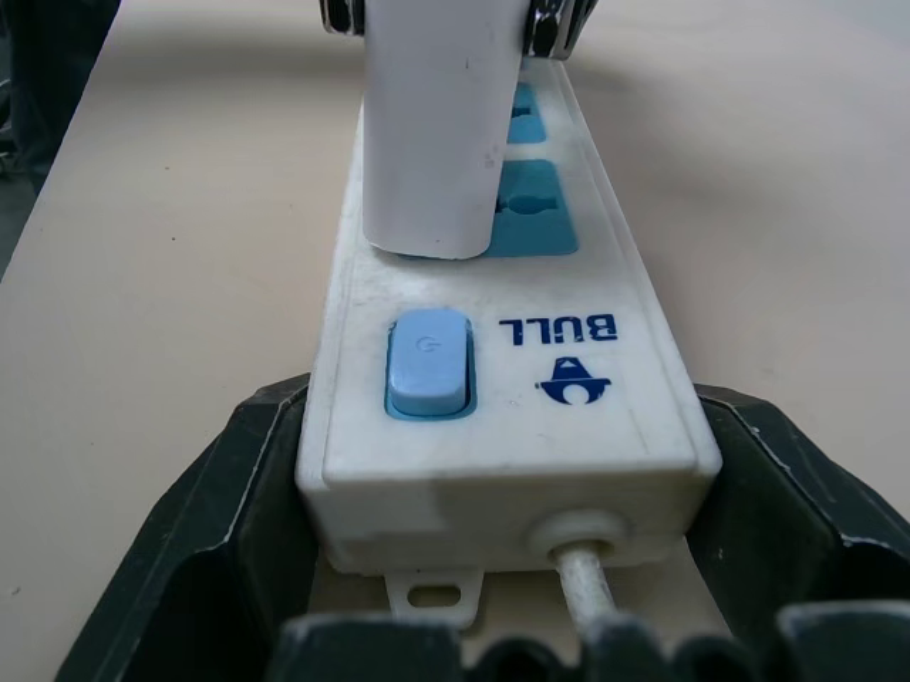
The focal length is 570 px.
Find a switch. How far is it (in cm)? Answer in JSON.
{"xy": [428, 355], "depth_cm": 7.9}
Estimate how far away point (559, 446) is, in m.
0.073
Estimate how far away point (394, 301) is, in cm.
9.0
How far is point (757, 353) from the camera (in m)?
0.134
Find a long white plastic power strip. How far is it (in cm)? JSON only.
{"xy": [550, 465], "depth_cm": 7.1}
